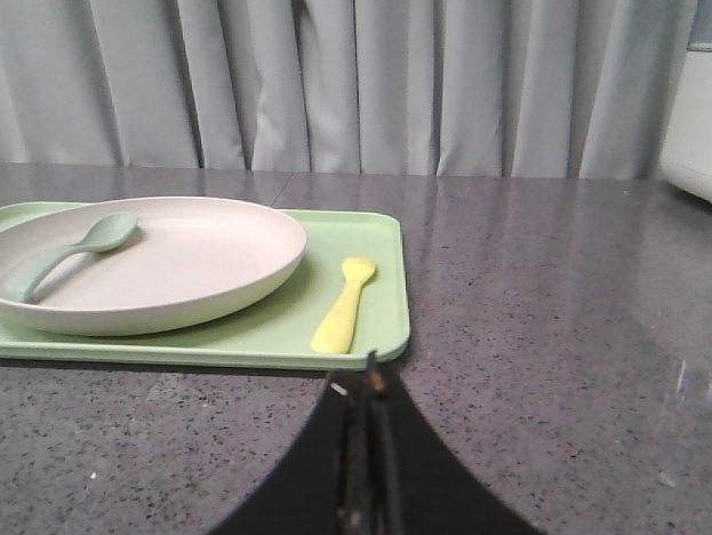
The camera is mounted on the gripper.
The plate at pixel 151,263 and the spot at pixel 560,480: which one is nearer to the camera?
=> The spot at pixel 560,480.
Compare the spot at pixel 343,489 with the tray at pixel 374,326: which one is closer to the camera?
=> It's the spot at pixel 343,489.
I want to know how far the spot at pixel 653,510 is from the camera.
=> 22 cm.
Please report how much more distance separates the camera from the spot at pixel 9,69 than from the spot at pixel 116,482.
=> Estimated 49 cm.
In the actual world, the plate at pixel 151,263 is how far from the spot at pixel 560,480?
=> Roughly 33 cm.
